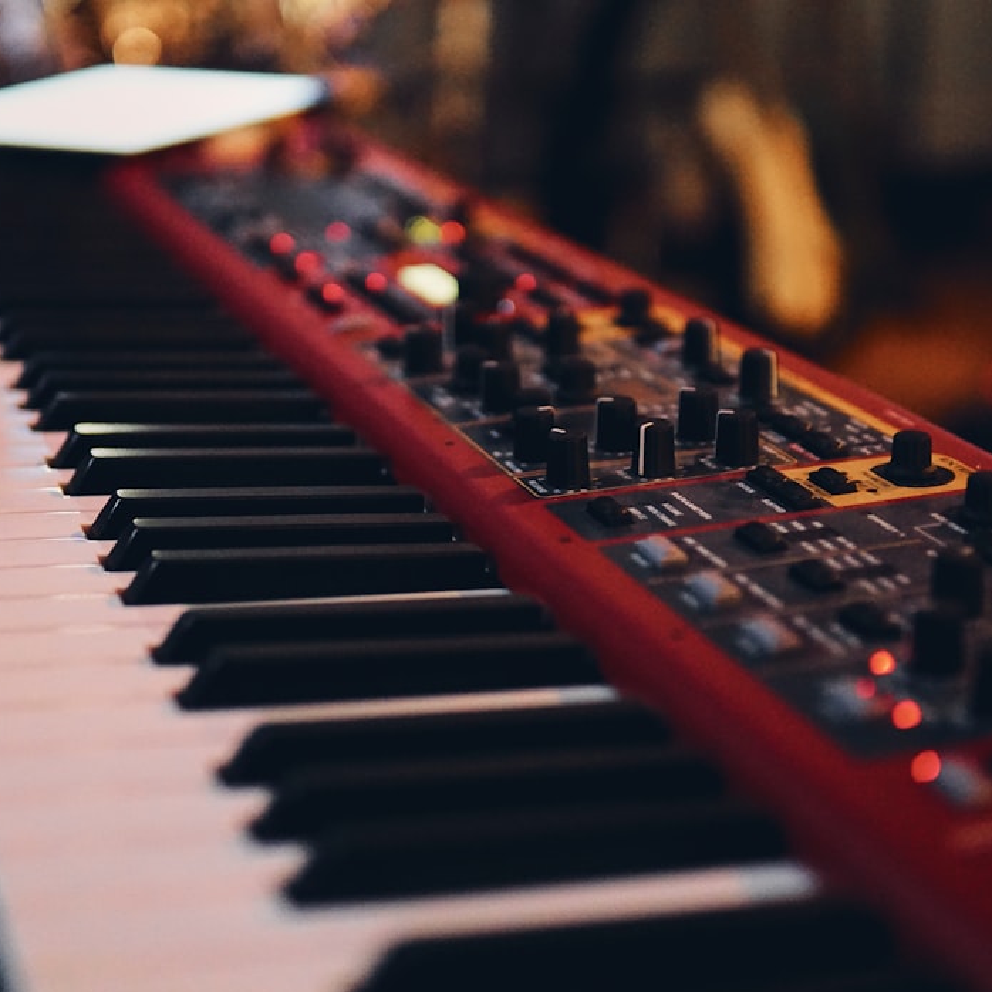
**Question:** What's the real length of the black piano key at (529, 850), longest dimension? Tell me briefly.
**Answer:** Probably 0.087 metres.

